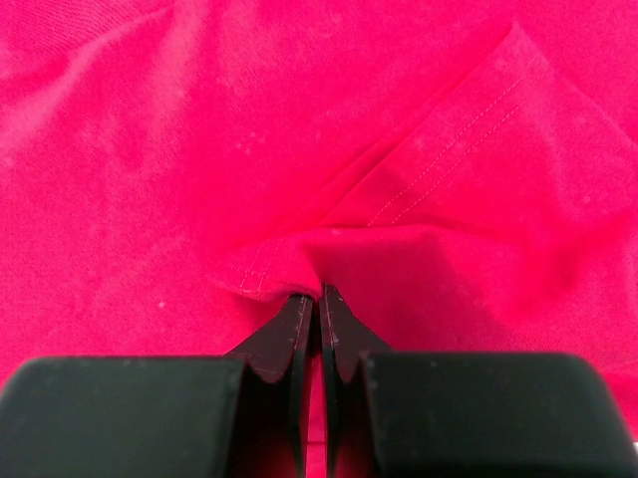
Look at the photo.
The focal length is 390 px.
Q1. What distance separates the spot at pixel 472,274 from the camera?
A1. About 16.3 centimeters.

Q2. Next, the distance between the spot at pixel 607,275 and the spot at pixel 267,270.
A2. 13.9 centimeters or so.

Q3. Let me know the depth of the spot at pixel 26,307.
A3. 15.6 centimeters.

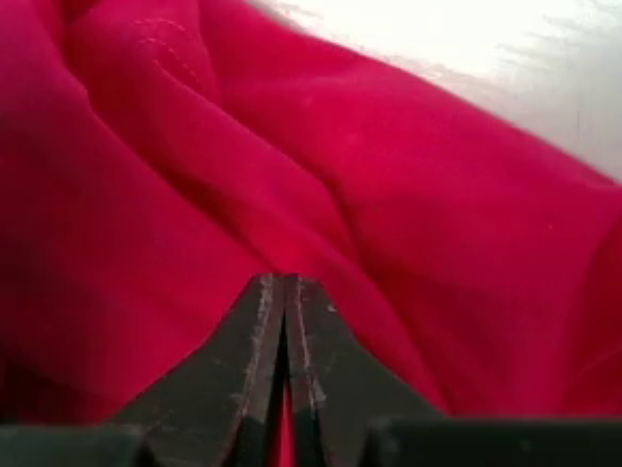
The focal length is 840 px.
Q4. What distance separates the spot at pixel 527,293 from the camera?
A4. About 18.6 centimeters.

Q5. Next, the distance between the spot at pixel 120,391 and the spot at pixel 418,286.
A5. 7.4 centimeters or so.

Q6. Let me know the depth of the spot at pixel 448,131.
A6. 19.0 centimeters.

